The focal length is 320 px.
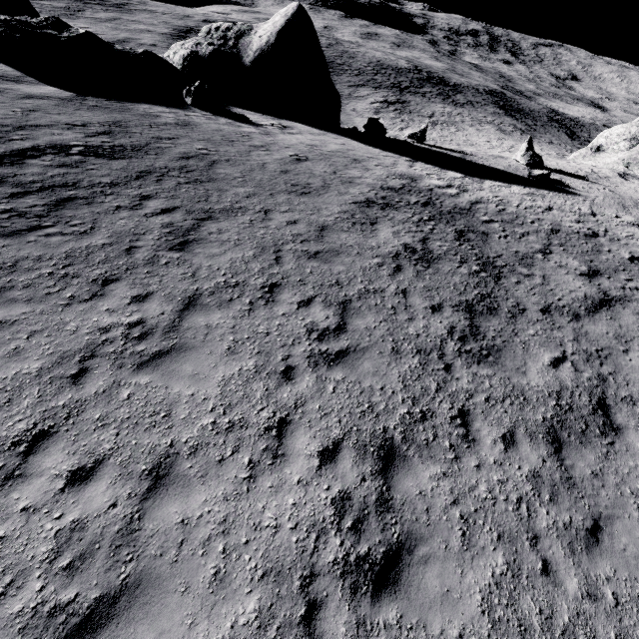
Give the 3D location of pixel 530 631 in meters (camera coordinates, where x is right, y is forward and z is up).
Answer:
(3.19, 4.82, -4.71)

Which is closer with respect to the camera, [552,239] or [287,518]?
[287,518]

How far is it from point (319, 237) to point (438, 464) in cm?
794

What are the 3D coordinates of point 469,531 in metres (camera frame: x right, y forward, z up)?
(2.65, 5.63, -3.74)

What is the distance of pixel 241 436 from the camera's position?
604 cm

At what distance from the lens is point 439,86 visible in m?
64.6

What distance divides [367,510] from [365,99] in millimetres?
60847

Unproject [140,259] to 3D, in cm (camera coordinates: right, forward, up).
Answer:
(-493, 880, 166)

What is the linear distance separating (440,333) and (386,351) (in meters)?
1.95

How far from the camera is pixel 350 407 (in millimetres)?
6906

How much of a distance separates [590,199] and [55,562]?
93.8 ft

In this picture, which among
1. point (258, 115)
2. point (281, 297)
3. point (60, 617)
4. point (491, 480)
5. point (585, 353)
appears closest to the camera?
point (60, 617)

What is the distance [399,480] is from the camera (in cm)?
602

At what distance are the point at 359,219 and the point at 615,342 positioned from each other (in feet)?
31.3

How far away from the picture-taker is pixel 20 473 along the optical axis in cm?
502

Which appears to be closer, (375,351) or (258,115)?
(375,351)

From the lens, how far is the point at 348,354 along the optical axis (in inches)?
312

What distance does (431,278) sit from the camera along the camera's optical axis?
35.6ft

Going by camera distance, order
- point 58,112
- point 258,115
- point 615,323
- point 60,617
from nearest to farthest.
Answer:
point 60,617, point 615,323, point 58,112, point 258,115

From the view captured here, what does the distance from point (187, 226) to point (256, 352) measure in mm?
5410

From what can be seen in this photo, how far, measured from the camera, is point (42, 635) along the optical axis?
3.93 m

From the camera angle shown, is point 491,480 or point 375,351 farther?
point 375,351

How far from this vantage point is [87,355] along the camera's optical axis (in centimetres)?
660
